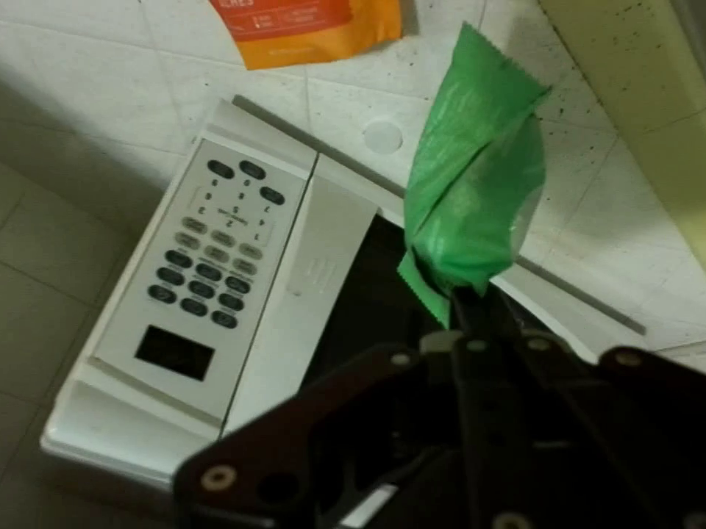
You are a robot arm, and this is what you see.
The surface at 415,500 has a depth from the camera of 8 centimetres.
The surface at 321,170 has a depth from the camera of 40 centimetres.
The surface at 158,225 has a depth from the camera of 33 centimetres.
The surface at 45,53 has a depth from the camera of 42 centimetres.
